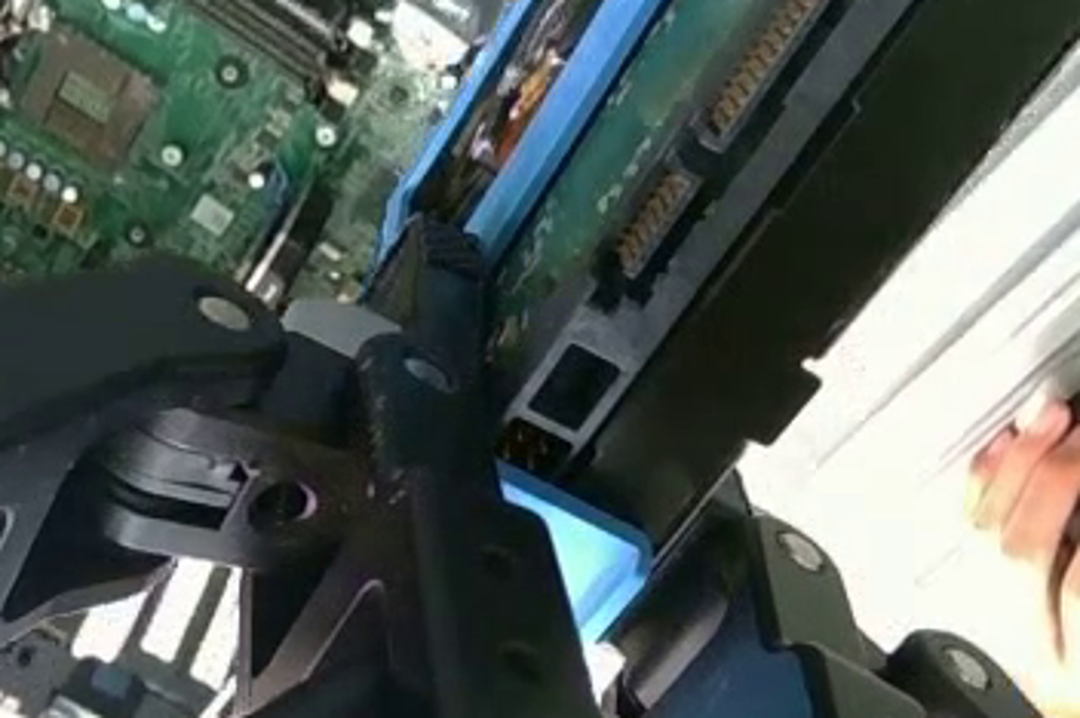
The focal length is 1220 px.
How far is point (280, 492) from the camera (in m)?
0.12
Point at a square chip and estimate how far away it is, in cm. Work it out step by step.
Position in the image: (93, 99)
Edges: (37, 69), (139, 131)
Size in the image = √((139 - 37)² + (131 - 69)²) = 119 px
Real size ≈ 4.0 cm
Distance from the camera = focal length × real size / size in the image = 1220 × 4.0 / 119 = 41.0 cm
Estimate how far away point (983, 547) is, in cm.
46.4
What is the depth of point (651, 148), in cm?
11.9
